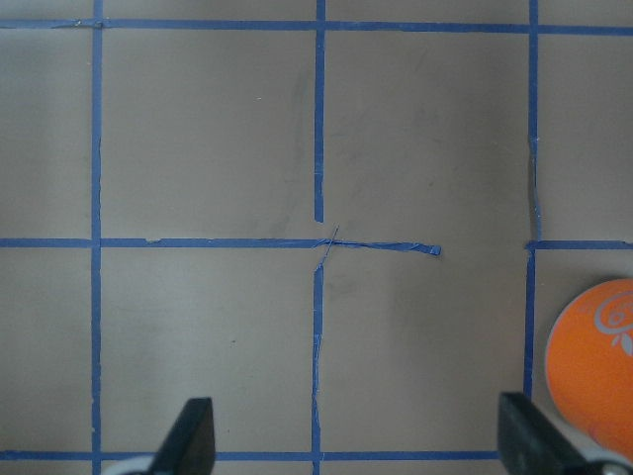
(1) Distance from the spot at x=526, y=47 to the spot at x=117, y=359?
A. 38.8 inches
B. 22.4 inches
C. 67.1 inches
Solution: B.
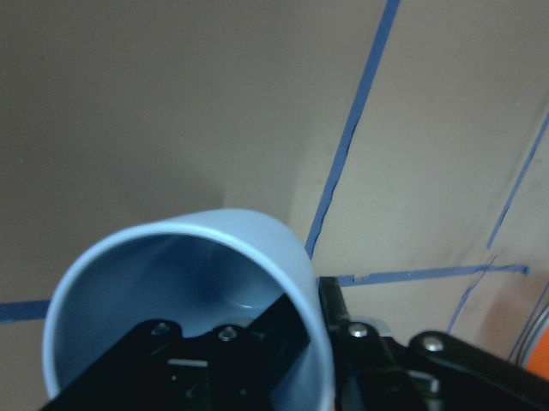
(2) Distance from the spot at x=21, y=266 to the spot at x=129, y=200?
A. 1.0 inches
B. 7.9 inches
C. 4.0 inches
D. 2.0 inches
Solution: D.
